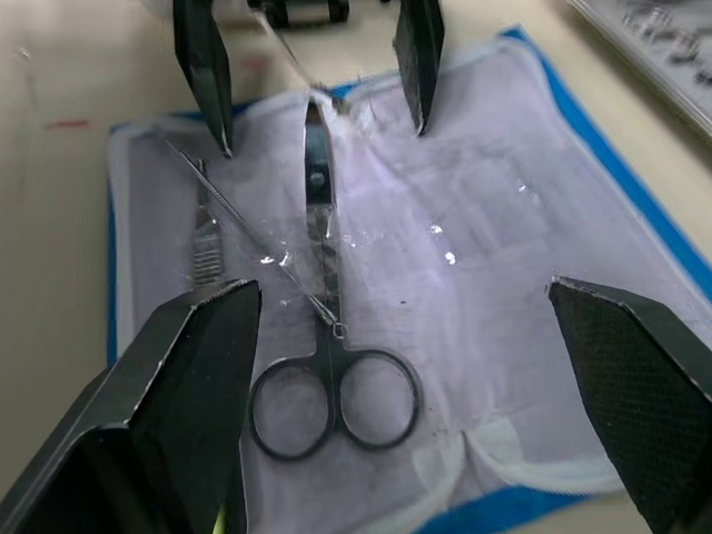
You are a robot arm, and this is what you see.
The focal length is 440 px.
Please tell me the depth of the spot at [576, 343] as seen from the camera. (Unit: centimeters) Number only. 9.0
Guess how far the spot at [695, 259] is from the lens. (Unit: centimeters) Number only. 14.9
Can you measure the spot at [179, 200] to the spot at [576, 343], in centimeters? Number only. 13.9
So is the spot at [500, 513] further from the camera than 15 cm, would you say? no
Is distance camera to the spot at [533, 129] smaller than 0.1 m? no
